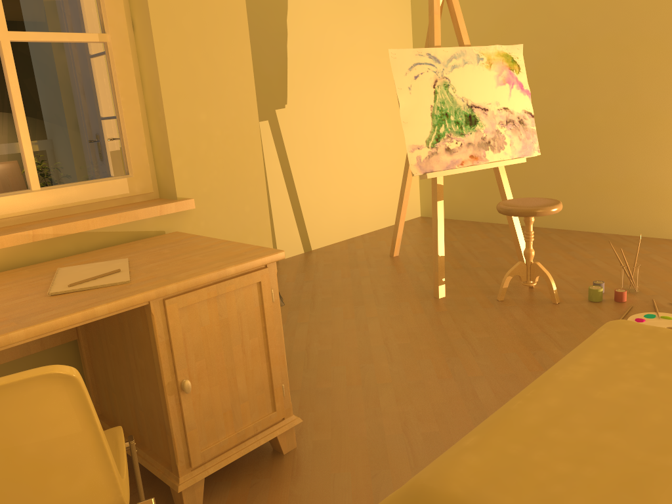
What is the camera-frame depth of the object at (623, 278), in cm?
329.5
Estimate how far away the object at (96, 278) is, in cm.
169.4
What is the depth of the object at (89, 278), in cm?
175.7
